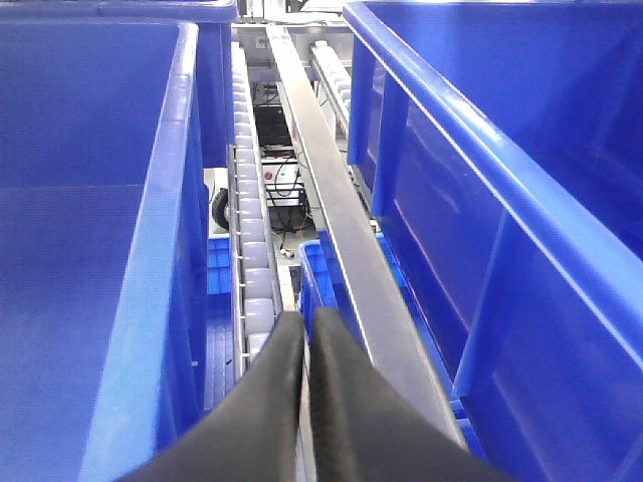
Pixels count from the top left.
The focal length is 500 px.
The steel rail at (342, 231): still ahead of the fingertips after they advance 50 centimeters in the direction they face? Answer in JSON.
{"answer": false}
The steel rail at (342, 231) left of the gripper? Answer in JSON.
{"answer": false}
